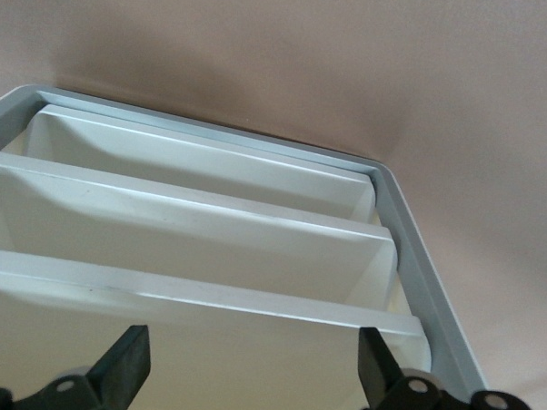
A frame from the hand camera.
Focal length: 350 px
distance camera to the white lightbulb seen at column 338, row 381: no white lightbulb visible
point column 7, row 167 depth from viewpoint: 19.5 centimetres
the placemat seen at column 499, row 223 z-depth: placemat not visible
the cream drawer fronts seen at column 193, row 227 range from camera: 22.4 centimetres
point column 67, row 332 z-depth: 18.0 centimetres
